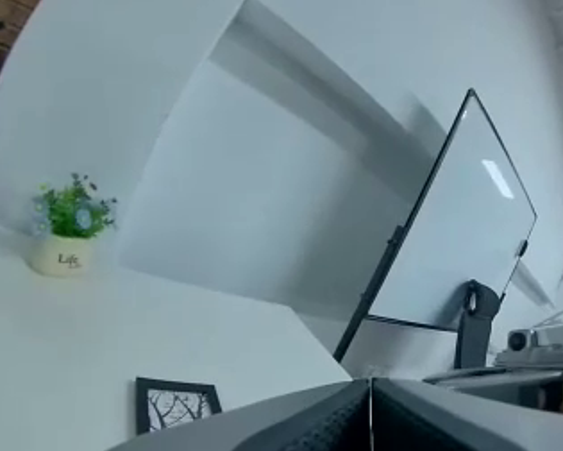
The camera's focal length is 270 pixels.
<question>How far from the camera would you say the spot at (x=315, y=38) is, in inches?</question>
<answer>27.3 inches</answer>
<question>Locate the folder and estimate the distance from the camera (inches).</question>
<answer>folder not visible</answer>
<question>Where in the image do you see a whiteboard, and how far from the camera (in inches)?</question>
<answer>(x=454, y=224), 35.2 inches</answer>
